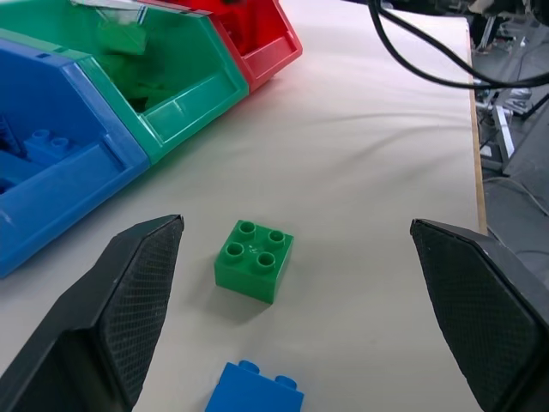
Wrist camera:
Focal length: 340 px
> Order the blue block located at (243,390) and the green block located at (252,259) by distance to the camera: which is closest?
The blue block.
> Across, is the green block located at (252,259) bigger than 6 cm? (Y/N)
N.
